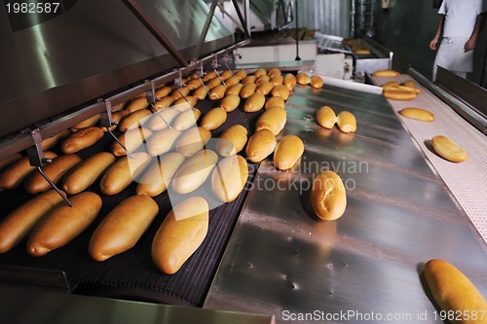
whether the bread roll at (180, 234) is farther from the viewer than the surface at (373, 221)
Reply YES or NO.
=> NO
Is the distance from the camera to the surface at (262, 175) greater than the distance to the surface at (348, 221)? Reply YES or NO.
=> YES
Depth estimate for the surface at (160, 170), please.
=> 95.2 centimeters
